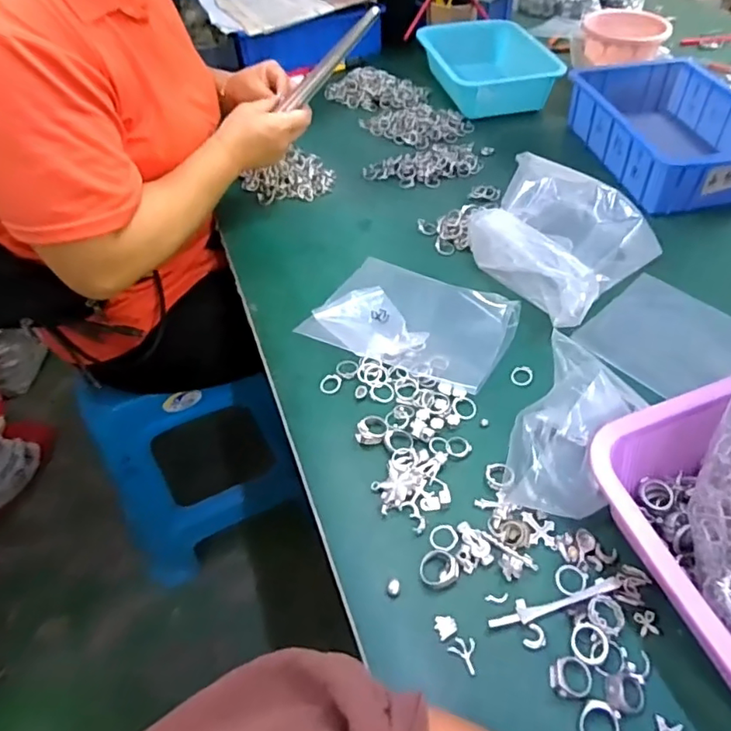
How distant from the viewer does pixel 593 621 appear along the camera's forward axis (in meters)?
0.363

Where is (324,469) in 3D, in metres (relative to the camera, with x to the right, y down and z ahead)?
(-0.032, 0.085, 0.464)

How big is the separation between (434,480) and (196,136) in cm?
50.6

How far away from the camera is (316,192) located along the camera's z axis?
73.6 cm

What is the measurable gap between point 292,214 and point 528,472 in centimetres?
45.9

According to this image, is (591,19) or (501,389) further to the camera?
(591,19)

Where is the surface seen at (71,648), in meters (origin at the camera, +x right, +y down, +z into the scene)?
(-0.545, 0.527, 1.120)

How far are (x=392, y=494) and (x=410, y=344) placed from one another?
0.533 ft

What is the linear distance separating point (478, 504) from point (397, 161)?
52.3cm

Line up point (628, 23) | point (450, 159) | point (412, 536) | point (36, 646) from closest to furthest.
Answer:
point (412, 536) < point (450, 159) < point (628, 23) < point (36, 646)

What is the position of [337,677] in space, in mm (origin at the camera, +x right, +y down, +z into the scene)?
(-12, 154, 285)

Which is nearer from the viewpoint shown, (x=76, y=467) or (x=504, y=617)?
(x=504, y=617)

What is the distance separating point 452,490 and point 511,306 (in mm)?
208

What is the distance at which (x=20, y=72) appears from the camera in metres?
0.467

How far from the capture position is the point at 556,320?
0.530 m

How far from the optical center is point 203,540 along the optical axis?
3.612 feet

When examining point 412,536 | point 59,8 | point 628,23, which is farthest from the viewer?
point 628,23

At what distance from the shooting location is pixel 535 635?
36.6 cm

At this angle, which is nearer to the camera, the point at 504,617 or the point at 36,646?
the point at 504,617

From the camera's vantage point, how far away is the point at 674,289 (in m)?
0.587

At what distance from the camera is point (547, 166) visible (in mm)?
588

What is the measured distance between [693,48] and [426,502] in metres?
1.107

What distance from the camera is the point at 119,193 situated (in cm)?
54.9
